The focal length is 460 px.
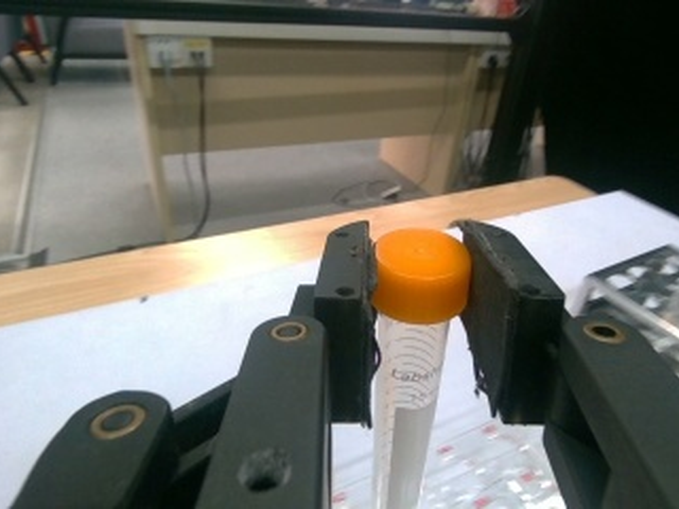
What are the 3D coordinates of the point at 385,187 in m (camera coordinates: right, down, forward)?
(0.216, -0.312, 2.146)

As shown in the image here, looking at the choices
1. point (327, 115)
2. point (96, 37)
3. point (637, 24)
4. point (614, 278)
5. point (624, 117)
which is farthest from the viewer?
point (96, 37)

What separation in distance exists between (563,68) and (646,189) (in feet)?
1.475

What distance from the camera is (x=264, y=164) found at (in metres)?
2.300

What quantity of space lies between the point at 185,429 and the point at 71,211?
2.082 metres

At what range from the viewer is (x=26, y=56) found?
3.528 metres

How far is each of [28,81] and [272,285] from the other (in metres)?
3.805

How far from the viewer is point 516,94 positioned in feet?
4.585

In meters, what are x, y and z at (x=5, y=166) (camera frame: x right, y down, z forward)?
(-1.503, -0.397, 2.163)

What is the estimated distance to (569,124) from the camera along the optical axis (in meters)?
1.348

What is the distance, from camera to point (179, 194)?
1.658 meters

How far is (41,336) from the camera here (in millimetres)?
321

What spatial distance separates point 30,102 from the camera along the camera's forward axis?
115.53 inches

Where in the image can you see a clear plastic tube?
[419, 319]

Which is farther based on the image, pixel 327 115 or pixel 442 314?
pixel 327 115

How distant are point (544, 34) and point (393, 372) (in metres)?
1.503

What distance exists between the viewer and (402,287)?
9.3 cm

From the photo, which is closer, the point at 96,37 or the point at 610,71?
the point at 610,71
